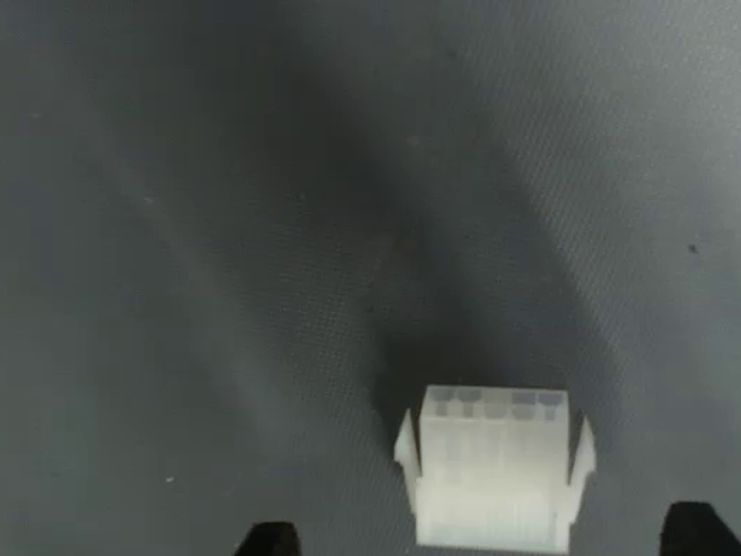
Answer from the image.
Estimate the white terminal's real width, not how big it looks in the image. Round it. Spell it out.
Three centimetres
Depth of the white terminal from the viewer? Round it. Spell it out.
Thirteen centimetres
